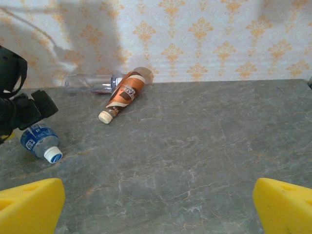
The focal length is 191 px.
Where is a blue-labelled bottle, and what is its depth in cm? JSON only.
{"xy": [39, 140], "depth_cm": 40.5}
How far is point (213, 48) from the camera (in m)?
0.513
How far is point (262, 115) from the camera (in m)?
0.479
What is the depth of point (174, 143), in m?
0.441
